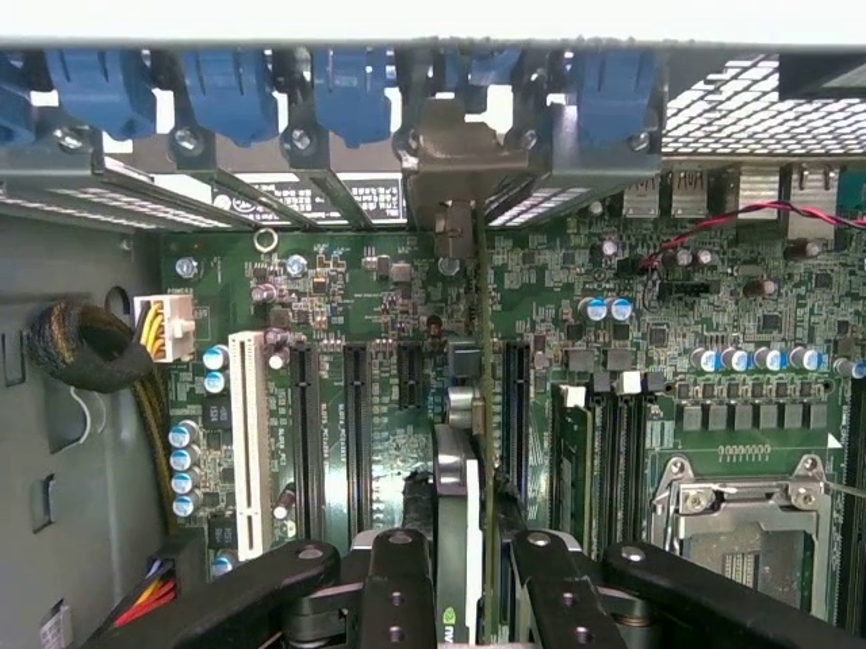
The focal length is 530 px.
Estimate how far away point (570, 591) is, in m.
0.085
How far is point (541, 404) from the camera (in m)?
0.213
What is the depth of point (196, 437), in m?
0.209
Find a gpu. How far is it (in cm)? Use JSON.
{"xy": [462, 527], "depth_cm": 13.1}
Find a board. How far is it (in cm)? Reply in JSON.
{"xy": [352, 290], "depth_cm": 20.8}
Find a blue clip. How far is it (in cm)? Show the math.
Pixel: (229, 95)
Opposite edges: (192, 104), (269, 85)
Size in the image = sqrt((269 - 192)**2 + (104 - 85)**2) = 79 px
Actual size ~ 1.2 cm
Distance from the camera = focal length * actual size / size in the image = 530 * 1.2 / 79 = 8.1 cm
